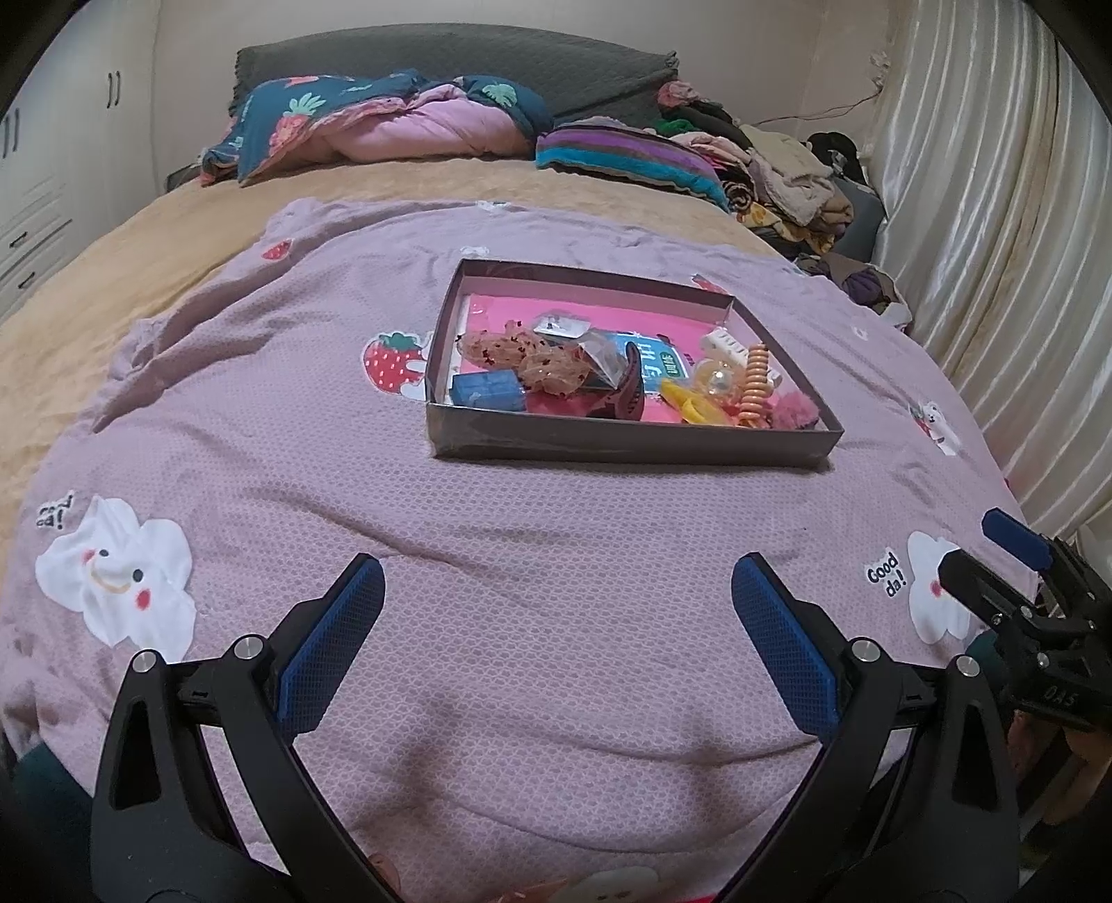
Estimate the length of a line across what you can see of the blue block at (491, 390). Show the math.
Actual size ≈ 4.7 cm
Opposite edges: (449, 390), (524, 390)
Apparent size = 524 − 449 = 75 px
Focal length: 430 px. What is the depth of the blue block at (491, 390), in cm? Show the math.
Distance from the camera = focal length × actual size ÷ apparent size = 430 × 4.7 ÷ 75 = 26.9 cm
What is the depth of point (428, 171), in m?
0.891
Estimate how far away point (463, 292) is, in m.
0.397
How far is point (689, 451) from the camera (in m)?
0.267
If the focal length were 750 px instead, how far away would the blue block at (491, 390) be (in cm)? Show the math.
Distance from the camera = focal length × actual size ÷ apparent size = 750 × 4.7 ÷ 75 = 47.0 cm
